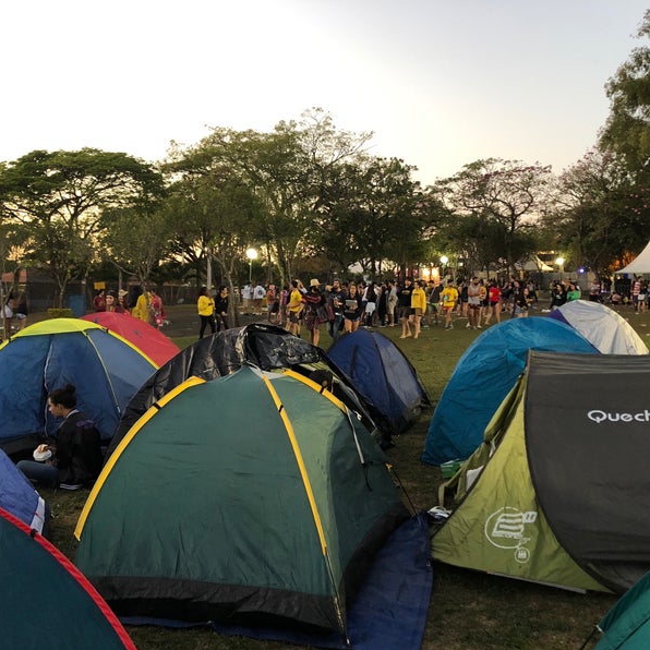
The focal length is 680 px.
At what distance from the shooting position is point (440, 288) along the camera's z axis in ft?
80.0

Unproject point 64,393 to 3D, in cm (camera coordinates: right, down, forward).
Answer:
(-235, 62, 614)

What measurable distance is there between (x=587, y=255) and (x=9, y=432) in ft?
159

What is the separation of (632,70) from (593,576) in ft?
103

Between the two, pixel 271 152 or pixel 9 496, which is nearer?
pixel 9 496

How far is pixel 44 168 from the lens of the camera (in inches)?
1326

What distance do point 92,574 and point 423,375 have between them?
892 centimetres

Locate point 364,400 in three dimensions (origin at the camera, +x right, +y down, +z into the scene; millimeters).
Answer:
(452, 860, 7702)

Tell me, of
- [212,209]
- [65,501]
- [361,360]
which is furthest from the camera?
[212,209]

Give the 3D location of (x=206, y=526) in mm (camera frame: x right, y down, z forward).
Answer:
(-741, 1261, 4252)

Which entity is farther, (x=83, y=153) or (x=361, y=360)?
(x=83, y=153)

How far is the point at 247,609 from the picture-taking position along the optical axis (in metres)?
4.01

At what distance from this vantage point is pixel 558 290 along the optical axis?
67.9 feet

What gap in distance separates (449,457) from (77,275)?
128 ft

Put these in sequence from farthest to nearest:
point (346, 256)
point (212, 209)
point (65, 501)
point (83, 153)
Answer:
point (346, 256) → point (83, 153) → point (212, 209) → point (65, 501)

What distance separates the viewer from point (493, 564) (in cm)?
449

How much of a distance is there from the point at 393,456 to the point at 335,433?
2891 mm

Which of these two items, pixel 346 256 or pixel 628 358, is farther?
pixel 346 256

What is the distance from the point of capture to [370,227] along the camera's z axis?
1607 inches

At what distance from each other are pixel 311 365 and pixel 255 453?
2.37m

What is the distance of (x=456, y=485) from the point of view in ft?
19.9

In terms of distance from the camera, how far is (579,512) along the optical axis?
4315mm

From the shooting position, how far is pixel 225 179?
36.0 m
